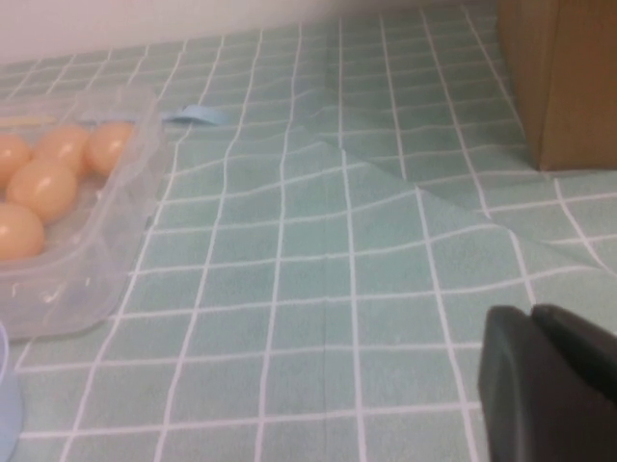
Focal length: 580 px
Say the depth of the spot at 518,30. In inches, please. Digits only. 18.8
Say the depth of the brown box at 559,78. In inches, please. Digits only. 14.5
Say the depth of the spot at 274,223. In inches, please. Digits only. 16.0
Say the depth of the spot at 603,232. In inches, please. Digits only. 14.0
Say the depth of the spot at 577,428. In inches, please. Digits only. 2.8
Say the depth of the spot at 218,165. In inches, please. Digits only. 18.9
